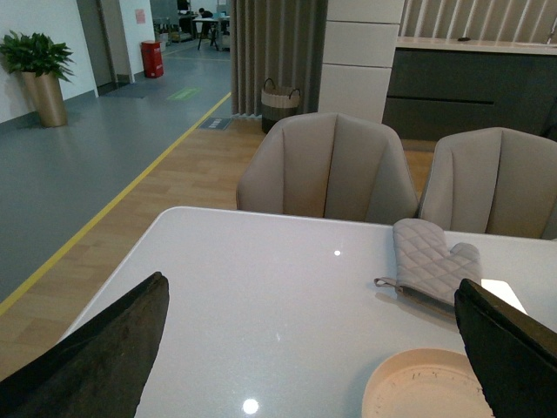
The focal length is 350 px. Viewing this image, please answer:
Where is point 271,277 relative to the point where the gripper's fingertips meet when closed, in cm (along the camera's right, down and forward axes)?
(-2.0, 9.3, 52.7)

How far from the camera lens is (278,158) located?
91.1cm

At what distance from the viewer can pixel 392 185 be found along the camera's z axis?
0.867m

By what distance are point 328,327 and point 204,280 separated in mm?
231

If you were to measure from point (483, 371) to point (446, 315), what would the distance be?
0.523m

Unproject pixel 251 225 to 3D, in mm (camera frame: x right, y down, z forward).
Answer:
(-58, 25, 776)

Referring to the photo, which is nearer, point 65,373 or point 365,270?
point 65,373

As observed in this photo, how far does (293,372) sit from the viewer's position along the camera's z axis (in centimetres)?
46.1

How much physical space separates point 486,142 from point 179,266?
0.781 m

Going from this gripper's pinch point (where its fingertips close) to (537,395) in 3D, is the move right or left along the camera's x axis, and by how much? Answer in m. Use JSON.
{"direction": "right", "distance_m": 0.045}

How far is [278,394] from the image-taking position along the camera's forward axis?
0.434 meters

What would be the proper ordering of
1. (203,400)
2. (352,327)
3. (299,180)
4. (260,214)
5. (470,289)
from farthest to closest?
(299,180) > (260,214) > (352,327) > (203,400) > (470,289)

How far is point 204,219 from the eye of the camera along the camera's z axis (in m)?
0.792

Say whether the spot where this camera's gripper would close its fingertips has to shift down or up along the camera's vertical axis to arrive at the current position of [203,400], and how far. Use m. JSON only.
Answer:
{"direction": "down", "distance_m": 0.208}

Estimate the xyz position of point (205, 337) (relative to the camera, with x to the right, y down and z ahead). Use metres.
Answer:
(-0.106, 0.181, 0.508)

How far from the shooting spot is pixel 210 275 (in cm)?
62.8

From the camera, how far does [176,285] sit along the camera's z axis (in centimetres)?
60.3

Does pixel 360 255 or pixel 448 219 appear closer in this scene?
pixel 360 255

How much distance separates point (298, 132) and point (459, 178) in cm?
41.8

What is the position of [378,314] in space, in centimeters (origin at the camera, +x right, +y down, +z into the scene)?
(16.0, 16.1, 55.3)

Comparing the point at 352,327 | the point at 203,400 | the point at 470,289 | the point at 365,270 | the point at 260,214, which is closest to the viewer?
the point at 470,289

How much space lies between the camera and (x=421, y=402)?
42.0 centimetres

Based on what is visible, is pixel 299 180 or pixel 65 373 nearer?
pixel 65 373

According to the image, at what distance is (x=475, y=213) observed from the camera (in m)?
0.888

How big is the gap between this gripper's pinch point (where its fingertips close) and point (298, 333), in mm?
446

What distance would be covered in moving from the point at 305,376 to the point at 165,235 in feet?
1.390

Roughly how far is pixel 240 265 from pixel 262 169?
321mm
